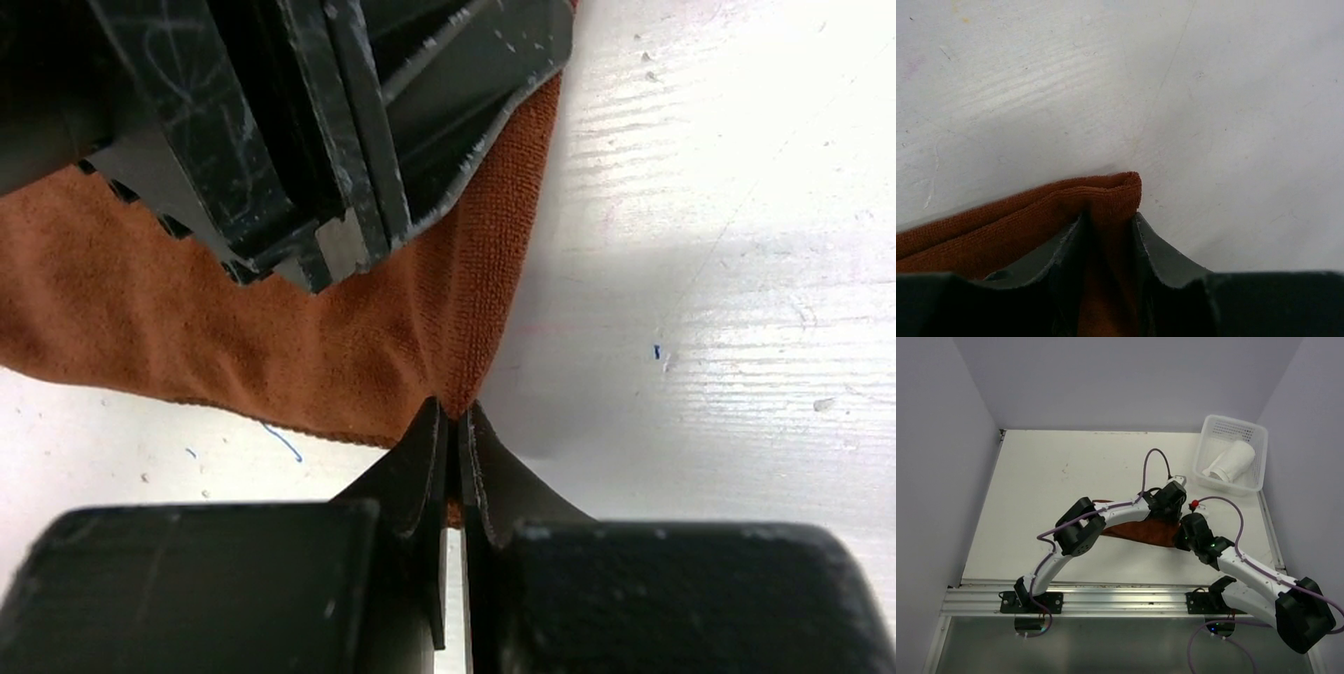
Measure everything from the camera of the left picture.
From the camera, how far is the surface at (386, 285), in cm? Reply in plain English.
From where the picture was taken, the surface at (386, 285) is about 15.7 cm away.
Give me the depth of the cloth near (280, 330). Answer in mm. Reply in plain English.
The distance between the lens and the cloth near (280, 330) is 171 mm.
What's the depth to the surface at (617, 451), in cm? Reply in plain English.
From where the picture was taken, the surface at (617, 451) is about 16.4 cm away.
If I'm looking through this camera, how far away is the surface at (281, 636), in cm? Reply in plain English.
Looking through the camera, the surface at (281, 636) is about 2.9 cm away.
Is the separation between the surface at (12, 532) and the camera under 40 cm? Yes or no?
Yes.
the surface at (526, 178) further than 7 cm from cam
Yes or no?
Yes.
